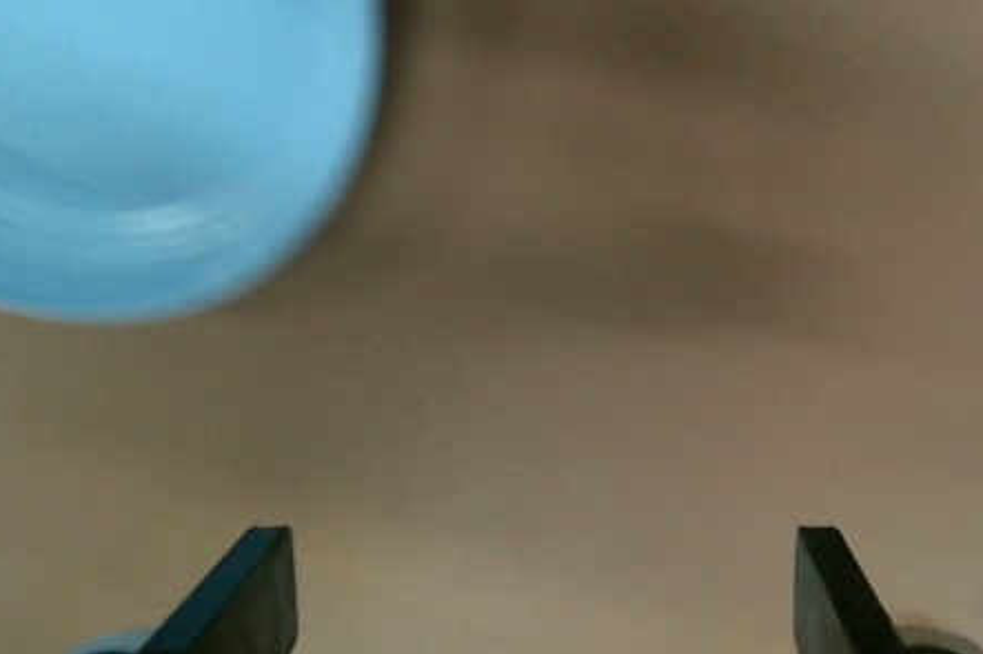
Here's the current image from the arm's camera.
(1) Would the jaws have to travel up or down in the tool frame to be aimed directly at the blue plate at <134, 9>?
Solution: You'd move up.
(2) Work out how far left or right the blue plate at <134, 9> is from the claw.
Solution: Approximately 11 cm to the left.
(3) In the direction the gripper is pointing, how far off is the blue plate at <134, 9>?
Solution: About 7 cm along the axis.
